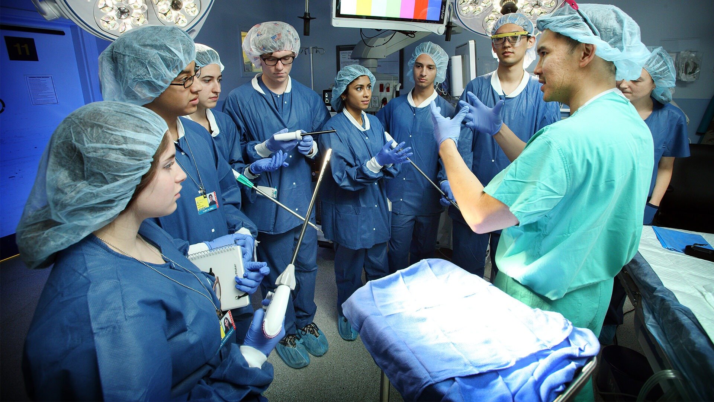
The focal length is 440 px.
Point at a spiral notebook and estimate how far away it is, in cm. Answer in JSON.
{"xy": [224, 273], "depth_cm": 112.9}
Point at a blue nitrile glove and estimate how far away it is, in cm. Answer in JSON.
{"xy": [259, 335], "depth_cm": 94.6}
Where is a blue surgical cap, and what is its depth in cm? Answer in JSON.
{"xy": [86, 176], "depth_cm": 73.0}
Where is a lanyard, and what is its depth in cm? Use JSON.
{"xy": [196, 166], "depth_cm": 122.2}
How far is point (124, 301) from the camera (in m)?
0.719
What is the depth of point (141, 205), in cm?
83.1
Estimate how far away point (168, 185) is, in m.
0.850
